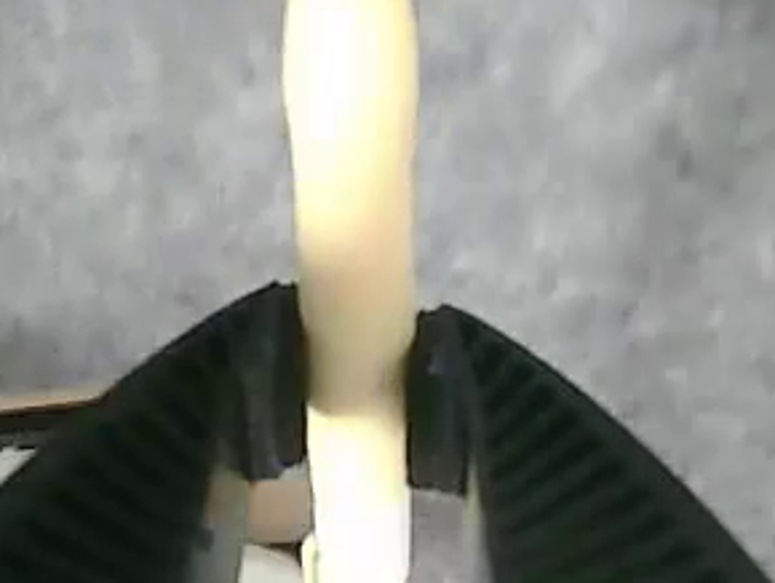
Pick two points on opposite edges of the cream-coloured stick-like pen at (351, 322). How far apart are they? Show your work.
True size ≈ 1.2 cm
Endpoints: (303, 322), (412, 322)
Size in the image = 412 - 303 = 109 px
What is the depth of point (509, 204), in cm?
21.2
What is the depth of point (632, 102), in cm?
19.7
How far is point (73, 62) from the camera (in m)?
0.203
